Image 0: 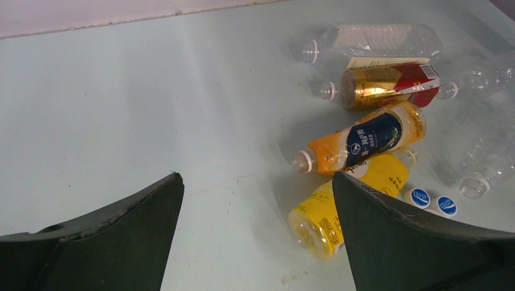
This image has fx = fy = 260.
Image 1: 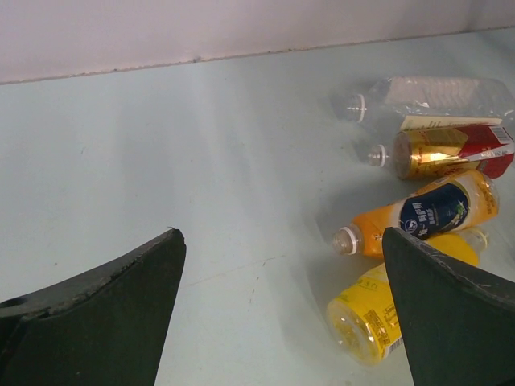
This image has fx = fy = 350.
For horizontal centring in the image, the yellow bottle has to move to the left.
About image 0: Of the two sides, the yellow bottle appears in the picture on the right.
